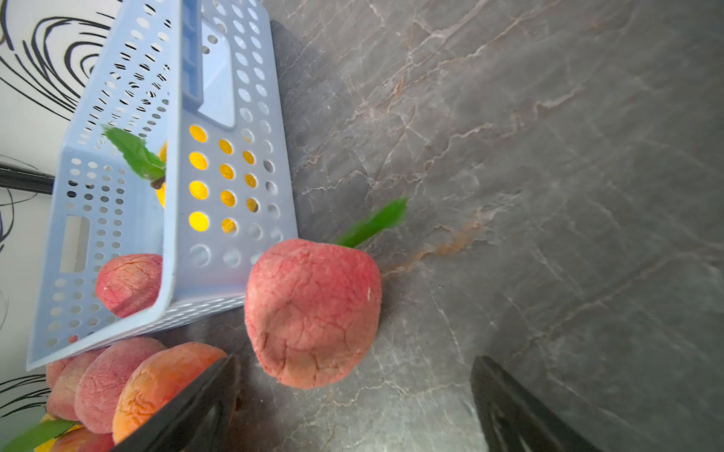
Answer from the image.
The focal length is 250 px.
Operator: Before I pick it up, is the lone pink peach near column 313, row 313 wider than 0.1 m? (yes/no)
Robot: no
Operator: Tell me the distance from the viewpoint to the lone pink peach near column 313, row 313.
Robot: 9.9 cm
